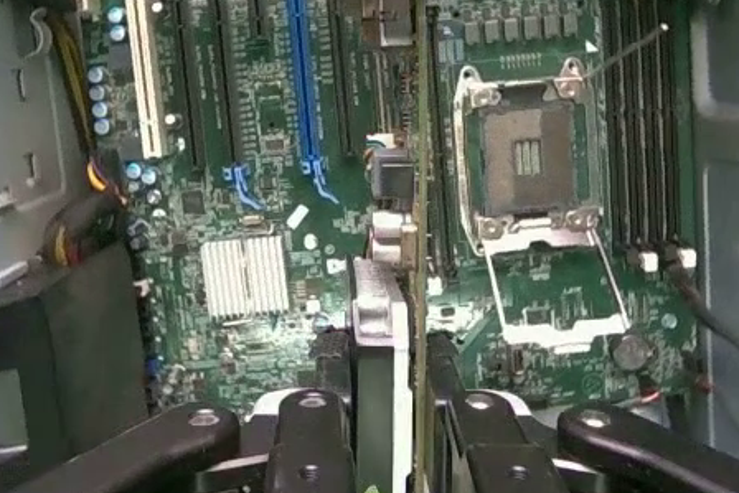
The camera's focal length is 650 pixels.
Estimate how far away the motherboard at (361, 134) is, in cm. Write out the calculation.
Actual size ≈ 30.9 cm
Endpoints: (117, 152), (688, 111)
Size in pixels = sqrt((688 - 117)^2 + (152 - 111)^2) = 572 px
Distance = focal length * actual size / size in pixels = 650 * 30.9 / 572 = 35.1 cm
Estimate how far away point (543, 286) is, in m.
0.359
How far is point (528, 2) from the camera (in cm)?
34.4
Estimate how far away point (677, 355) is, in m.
0.364
